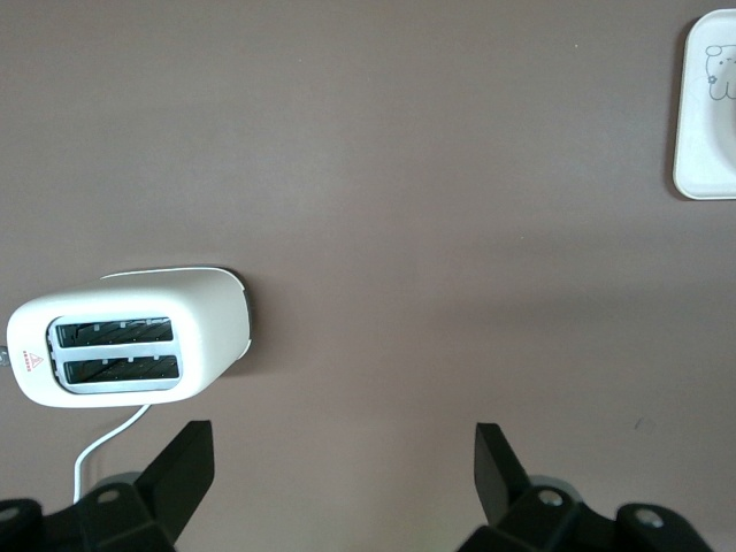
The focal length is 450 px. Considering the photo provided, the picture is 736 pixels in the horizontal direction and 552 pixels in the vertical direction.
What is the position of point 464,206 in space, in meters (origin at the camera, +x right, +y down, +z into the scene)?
(0.120, -0.097, 0.581)

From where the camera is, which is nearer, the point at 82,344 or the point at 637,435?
the point at 82,344

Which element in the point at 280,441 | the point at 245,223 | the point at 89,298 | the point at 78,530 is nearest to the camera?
the point at 78,530

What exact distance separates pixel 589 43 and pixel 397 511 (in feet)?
2.232

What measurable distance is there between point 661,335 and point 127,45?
800 mm

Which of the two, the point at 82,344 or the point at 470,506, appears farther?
the point at 470,506

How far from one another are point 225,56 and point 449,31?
11.16 inches

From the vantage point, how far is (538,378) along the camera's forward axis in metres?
0.611

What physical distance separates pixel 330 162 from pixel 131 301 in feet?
0.948

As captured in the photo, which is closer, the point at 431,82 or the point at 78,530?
the point at 78,530

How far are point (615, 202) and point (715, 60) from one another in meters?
0.198

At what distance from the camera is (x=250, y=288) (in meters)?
0.610

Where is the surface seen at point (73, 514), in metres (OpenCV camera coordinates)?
(-0.071, 0.055, 0.105)

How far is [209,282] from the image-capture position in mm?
548

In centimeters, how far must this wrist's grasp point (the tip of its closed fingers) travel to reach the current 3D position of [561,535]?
8.8

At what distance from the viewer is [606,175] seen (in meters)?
0.567

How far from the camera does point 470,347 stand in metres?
0.609

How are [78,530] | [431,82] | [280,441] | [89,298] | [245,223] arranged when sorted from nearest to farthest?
[78,530] < [89,298] < [431,82] < [245,223] < [280,441]

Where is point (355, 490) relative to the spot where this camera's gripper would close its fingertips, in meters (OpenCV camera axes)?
(-0.013, 0.244, 0.484)

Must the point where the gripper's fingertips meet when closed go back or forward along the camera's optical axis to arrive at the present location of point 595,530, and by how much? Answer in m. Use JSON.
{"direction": "back", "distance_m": 0.064}

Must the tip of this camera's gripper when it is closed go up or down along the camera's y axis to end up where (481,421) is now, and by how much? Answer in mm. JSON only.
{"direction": "down", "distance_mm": 135}

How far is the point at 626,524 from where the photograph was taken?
9.4cm

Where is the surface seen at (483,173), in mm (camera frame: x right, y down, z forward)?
(144, -139, 574)

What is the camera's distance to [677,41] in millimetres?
540

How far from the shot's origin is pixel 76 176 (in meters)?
0.597

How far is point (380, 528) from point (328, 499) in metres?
0.088

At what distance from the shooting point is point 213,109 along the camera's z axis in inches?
22.66
